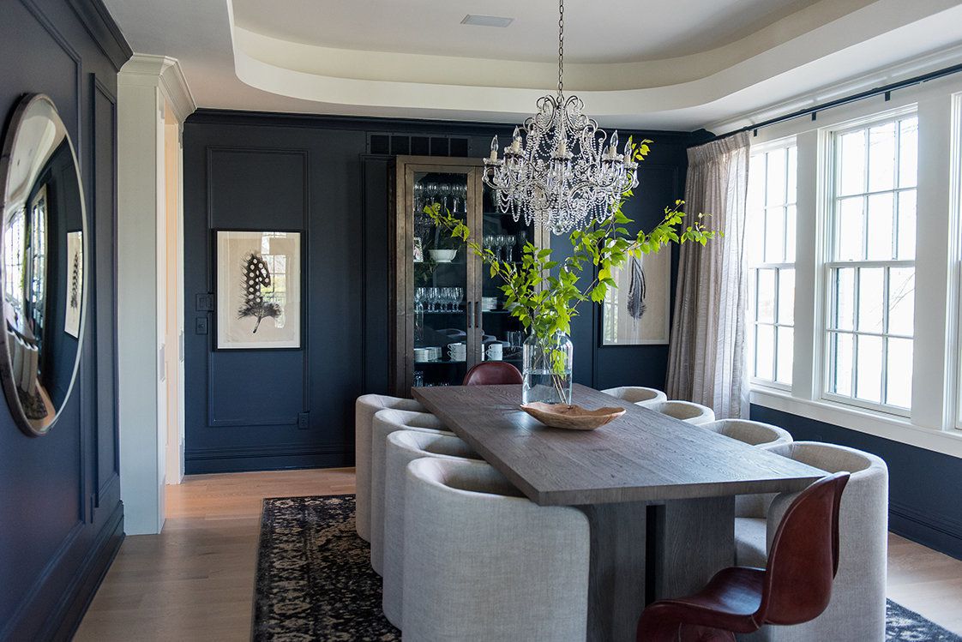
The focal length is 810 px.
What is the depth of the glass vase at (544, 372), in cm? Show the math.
Endpoints: (555, 334), (554, 404)
Actual span ≈ 29.9 cm
Span in the image = √((555 − 554)² + (404 − 334)²) = 70 px
Distance = focal length × actual span ÷ span in the image = 810 × 29.9 ÷ 70 = 346.0 cm
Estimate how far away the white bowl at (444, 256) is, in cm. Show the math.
Endpoints: (428, 252), (457, 252)
Actual span ≈ 20.6 cm
Span in the image = 457 − 428 = 29 px
Distance = focal length × actual span ÷ span in the image = 810 × 20.6 ÷ 29 = 575.4 cm
